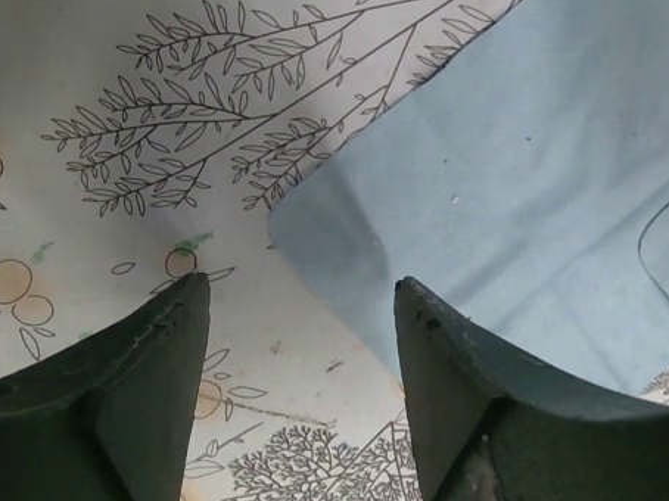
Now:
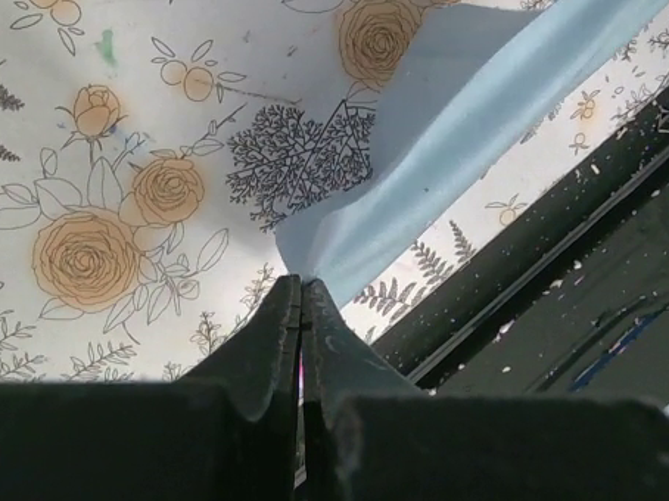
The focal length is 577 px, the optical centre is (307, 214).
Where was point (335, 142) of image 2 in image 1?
[370, 468]
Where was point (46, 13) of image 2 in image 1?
[5, 310]
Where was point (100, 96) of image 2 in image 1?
hidden
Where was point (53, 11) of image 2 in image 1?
[16, 307]
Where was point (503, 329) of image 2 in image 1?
out of view
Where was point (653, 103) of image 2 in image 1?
out of view
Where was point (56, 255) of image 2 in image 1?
out of view
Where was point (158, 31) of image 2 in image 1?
hidden
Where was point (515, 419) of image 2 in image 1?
on the gripper
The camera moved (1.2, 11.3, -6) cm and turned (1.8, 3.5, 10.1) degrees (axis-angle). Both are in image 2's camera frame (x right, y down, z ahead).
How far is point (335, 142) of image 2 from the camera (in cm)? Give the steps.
In image 1: (370, 468)
Lens distortion: small
With the camera's turn undone = (370, 468) rotated by (-1.8, -3.5, -10.1) degrees = (381, 476)
Parallax in y = 476 - 142 = 334 px
Pixels from centre = 476 - 214 = 262 px
Depth = (focal length × move down - pixels from centre × move ahead) / parallax = (577 × 11.3 - 262 × (-6)) / 334 = (6520.1 - (-1572)) / 334 = 8092.1 / 334 = 24.2 cm
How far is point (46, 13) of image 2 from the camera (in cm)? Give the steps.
In image 1: (5, 310)
Lens distortion: small
With the camera's turn undone = (5, 310) rotated by (-1.8, -3.5, -10.1) degrees = (-19, 389)
Parallax in y = 389 - 13 = 376 px
Pixels from centre = 389 - 214 = 175 px
Depth = (focal length × move down - pixels from centre × move ahead) / parallax = (577 × 11.3 - 175 × (-6)) / 376 = (6520.1 - (-1050)) / 376 = 7570.1 / 376 = 20.1 cm
